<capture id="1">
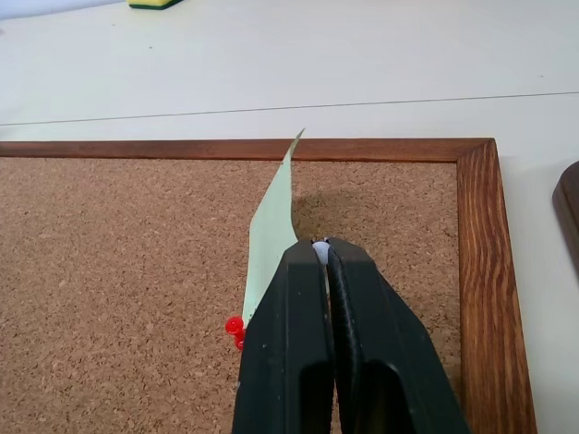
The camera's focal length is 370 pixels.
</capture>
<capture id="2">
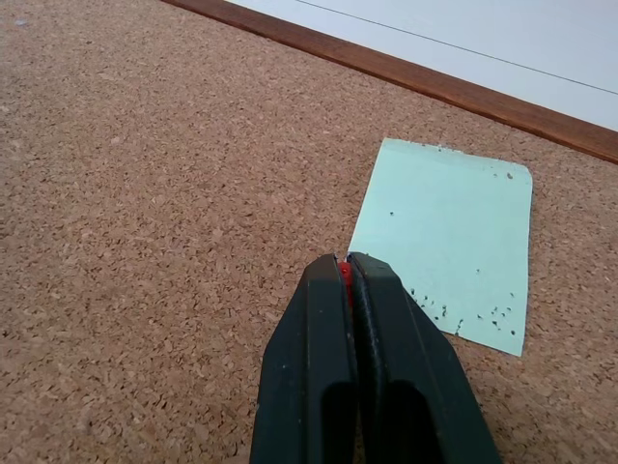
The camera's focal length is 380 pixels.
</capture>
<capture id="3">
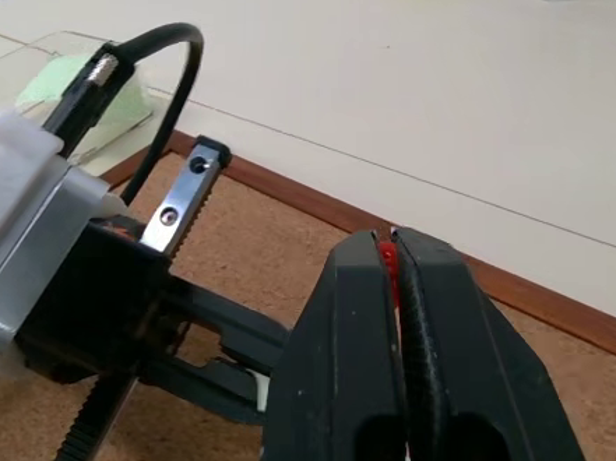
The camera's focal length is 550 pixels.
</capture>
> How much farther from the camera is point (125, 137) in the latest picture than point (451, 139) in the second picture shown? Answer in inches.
10.8 in.
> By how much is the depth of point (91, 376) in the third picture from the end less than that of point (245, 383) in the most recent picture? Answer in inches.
1.2 in.
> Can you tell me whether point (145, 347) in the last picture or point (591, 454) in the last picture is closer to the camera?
Point (145, 347) in the last picture.
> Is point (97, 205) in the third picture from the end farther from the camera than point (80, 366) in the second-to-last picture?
Yes.
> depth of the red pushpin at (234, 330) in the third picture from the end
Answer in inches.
4.9 in.
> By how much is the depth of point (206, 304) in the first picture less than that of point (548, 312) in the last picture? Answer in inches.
3.6 in.
